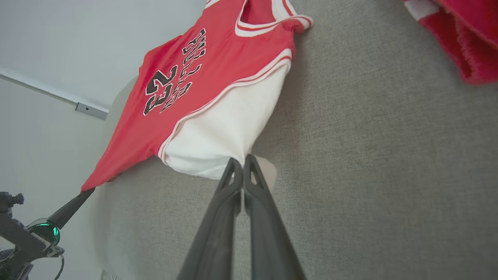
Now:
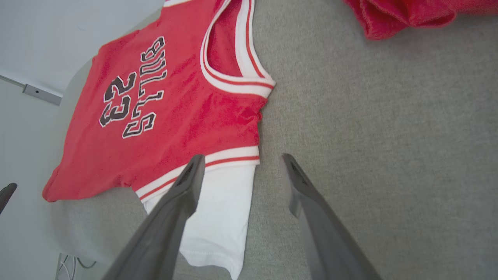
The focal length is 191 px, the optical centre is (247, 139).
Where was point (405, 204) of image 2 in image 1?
out of view
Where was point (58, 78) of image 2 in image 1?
[105, 96]
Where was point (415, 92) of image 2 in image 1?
out of view
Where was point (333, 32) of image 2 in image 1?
[408, 67]
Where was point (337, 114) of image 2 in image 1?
[420, 182]
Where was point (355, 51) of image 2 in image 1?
[443, 95]
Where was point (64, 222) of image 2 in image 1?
[104, 245]
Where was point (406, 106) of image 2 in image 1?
out of view
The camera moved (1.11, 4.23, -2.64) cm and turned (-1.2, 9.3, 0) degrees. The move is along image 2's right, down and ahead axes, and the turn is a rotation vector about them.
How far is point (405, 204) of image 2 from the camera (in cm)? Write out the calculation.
In image 1: out of view, so can't triangulate
Depth ~ 12.1 cm
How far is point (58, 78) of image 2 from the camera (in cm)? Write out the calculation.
In image 1: (105, 96)
Lens distortion: too large to triangulate
Depth ~ 78.9 cm
